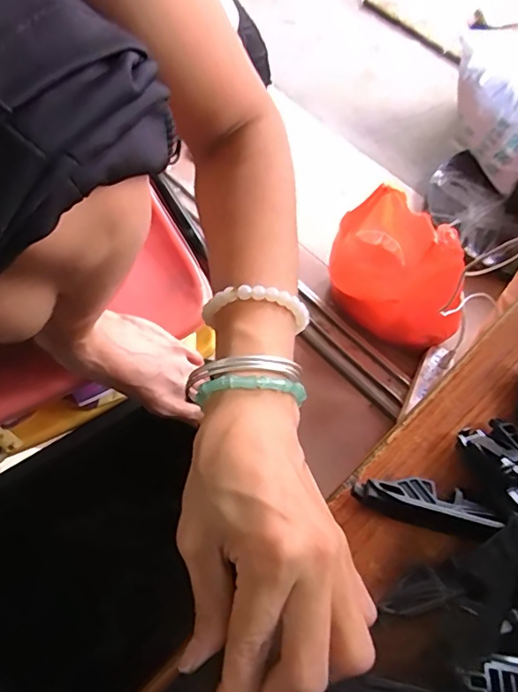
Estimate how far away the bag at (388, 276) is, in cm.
88.7
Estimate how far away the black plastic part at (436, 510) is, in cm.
25.0
